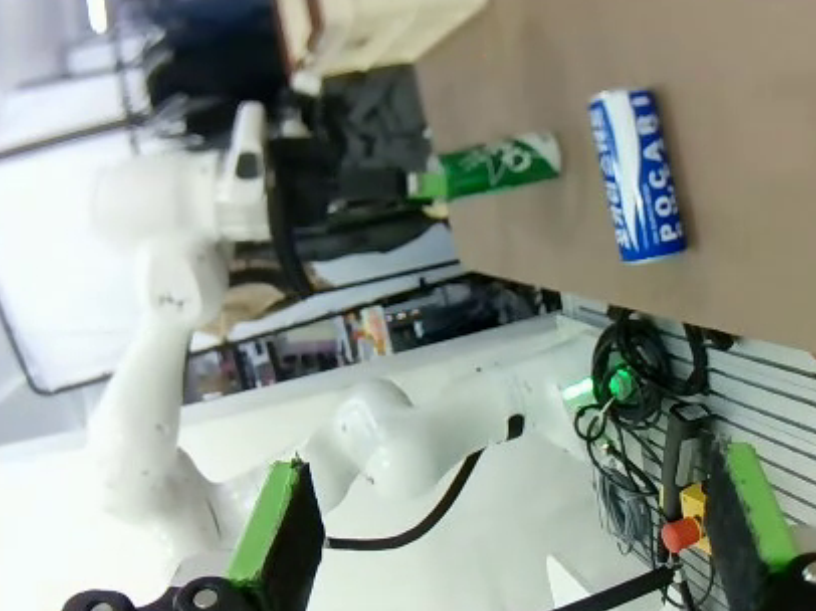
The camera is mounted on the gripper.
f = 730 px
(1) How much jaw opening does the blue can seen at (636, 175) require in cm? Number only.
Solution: 5.1
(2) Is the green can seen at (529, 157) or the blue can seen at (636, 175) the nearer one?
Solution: blue can
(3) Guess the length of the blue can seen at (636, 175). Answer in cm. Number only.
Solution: 13.0
